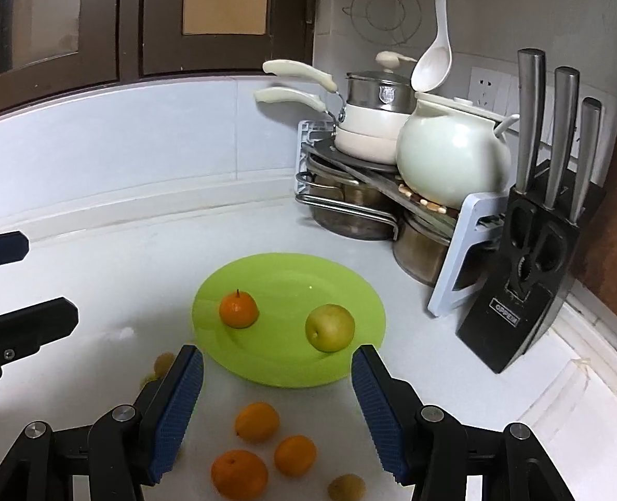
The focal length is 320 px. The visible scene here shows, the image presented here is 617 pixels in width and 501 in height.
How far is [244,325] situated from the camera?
1.092 ft

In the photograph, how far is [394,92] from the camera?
17.55 inches

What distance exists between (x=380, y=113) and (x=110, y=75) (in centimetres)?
49.1

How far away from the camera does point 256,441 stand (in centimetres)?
22.4

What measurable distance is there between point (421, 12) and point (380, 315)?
519 millimetres

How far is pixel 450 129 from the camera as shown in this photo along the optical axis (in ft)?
1.037

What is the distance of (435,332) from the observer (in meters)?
0.373

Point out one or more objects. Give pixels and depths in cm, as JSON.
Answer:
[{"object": "green plate", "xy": [273, 271], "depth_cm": 42.7}, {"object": "yellow-green pear", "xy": [330, 327], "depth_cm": 30.5}]

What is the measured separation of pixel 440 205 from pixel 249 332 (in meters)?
0.272

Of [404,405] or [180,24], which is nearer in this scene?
[404,405]

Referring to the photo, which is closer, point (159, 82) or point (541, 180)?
point (541, 180)

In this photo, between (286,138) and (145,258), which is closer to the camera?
(145,258)

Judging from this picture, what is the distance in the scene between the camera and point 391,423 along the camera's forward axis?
0.075 metres

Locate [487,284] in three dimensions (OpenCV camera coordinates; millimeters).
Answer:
(209, 37, 329)

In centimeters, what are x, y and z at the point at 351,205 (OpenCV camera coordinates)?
(6.8, -7.1, 49.8)

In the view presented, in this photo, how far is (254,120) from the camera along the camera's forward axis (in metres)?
0.571

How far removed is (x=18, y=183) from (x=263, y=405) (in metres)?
0.581

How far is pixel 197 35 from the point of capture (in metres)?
0.488
